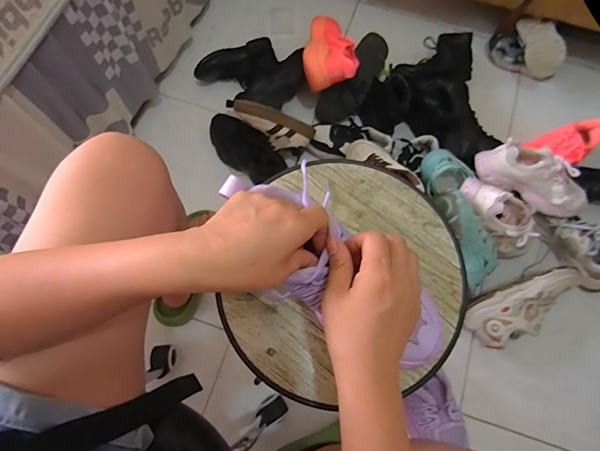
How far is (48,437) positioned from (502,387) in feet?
2.59

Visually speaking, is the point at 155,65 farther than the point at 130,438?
Yes

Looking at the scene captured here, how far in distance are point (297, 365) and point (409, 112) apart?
2.124 feet

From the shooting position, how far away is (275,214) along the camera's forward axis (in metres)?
0.29

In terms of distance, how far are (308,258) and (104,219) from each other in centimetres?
20.3

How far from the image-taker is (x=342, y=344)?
28.0 centimetres

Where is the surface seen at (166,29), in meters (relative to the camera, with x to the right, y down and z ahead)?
(-0.309, -0.452, 0.855)

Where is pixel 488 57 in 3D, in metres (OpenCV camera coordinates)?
(0.512, -0.456, 1.008)

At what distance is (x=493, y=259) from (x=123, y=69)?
2.803 feet

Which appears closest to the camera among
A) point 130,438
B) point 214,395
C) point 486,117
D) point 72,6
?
point 130,438

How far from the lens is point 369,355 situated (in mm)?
271

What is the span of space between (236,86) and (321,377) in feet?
2.60

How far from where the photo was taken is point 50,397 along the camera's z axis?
34.2 cm

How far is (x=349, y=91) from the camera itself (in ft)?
2.88

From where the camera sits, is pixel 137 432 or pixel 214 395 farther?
pixel 214 395

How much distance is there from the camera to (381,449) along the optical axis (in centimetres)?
25.9

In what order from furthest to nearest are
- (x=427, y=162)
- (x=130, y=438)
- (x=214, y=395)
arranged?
(x=427, y=162)
(x=214, y=395)
(x=130, y=438)

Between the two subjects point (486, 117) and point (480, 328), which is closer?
point (480, 328)

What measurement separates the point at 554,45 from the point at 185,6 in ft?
2.93

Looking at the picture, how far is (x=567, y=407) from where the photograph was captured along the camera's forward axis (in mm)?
761

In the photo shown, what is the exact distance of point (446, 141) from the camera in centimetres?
85.3

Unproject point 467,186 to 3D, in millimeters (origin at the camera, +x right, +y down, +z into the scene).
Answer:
(337, -79, 747)

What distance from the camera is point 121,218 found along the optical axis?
1.205 ft
